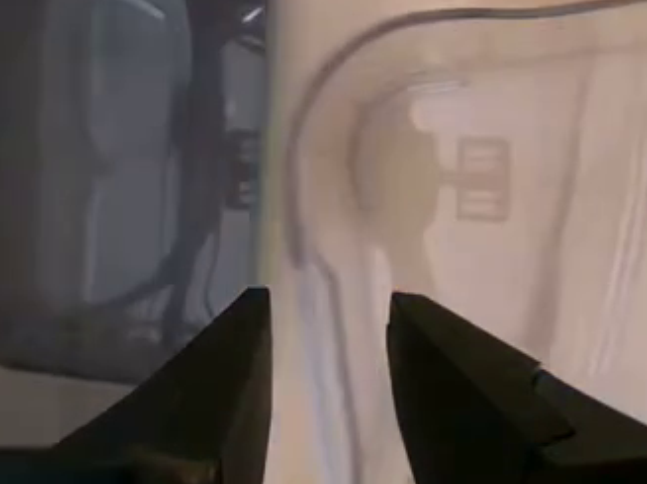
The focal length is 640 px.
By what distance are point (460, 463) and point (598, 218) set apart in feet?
0.58

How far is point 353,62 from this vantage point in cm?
22.2

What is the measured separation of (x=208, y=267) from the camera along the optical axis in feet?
0.79

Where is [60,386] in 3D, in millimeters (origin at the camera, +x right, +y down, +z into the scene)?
(-106, 58, 253)

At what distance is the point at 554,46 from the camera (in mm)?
219

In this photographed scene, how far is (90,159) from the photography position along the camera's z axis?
0.23 metres

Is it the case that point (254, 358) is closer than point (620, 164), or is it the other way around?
point (254, 358)

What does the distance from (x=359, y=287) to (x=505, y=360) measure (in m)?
0.16

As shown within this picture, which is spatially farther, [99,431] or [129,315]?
[129,315]

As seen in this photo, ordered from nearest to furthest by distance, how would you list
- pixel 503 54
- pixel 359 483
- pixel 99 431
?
pixel 99 431
pixel 503 54
pixel 359 483

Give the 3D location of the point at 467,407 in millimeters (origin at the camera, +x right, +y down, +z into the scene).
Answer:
(16, 18, 72)

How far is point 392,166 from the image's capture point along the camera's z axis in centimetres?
23.0

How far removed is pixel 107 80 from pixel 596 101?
173mm

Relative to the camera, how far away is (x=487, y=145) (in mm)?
227

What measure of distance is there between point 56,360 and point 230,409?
210mm

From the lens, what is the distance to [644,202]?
228 mm

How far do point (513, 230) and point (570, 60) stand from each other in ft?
0.20

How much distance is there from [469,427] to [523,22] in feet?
0.59

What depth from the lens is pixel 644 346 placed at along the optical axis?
239mm

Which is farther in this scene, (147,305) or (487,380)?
(147,305)

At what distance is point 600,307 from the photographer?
9.32 inches

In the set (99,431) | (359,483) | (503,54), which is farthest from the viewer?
(359,483)

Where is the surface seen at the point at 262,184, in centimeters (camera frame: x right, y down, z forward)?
(-2.3, -2.1, 23.3)
